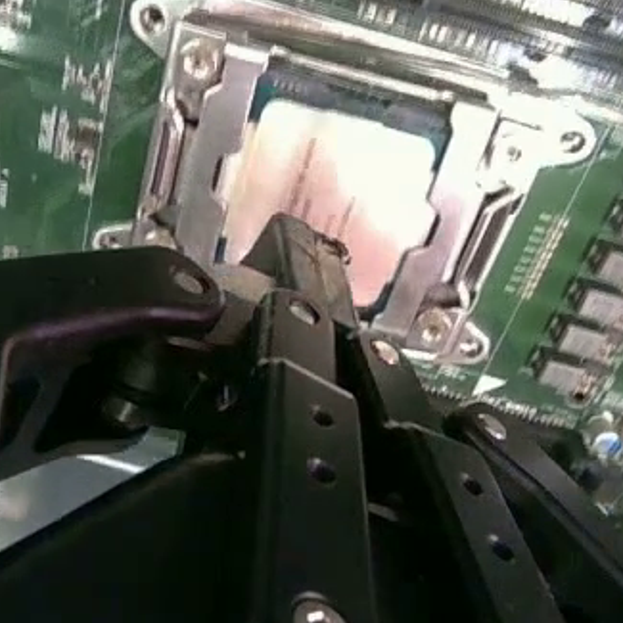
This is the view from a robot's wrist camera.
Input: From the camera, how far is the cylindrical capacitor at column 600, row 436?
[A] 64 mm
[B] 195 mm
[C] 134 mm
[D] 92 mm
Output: B
